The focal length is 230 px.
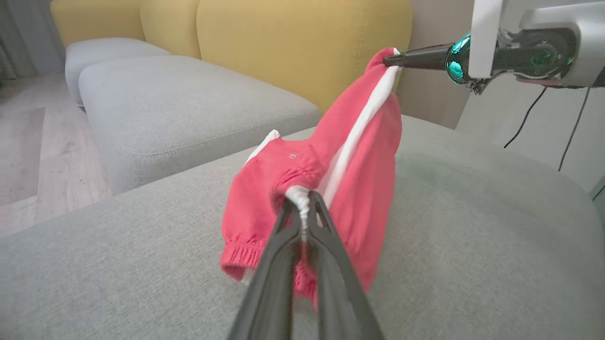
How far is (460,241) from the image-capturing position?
0.793 ft

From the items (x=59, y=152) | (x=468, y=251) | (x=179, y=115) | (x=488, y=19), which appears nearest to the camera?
(x=488, y=19)

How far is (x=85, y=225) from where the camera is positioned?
0.236 m

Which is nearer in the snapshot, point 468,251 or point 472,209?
point 468,251

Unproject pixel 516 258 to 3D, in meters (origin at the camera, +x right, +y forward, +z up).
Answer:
(0.228, 0.237, -0.083)

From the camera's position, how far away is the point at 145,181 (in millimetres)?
438

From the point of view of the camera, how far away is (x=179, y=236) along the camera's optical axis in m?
0.221

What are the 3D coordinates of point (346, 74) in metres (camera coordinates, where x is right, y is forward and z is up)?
(0.130, 0.682, 0.314)

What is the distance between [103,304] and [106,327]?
0.020 metres

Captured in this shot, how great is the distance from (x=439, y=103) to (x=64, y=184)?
1408 millimetres

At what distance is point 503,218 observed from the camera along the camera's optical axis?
284 mm

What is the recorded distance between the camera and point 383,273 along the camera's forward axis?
0.661 feet

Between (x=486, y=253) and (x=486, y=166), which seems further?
(x=486, y=166)

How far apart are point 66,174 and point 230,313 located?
1.152m

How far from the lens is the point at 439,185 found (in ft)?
1.050

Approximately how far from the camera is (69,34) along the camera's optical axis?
168.7 centimetres

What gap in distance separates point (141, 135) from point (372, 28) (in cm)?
63.3

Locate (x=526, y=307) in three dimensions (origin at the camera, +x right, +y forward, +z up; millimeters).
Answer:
(201, 196, -114)

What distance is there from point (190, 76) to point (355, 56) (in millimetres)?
552

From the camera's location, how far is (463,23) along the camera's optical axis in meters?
0.666

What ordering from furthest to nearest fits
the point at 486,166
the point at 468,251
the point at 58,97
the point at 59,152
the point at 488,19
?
the point at 58,97 → the point at 59,152 → the point at 486,166 → the point at 468,251 → the point at 488,19

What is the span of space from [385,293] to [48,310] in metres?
0.258

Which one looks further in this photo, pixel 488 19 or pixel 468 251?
pixel 468 251
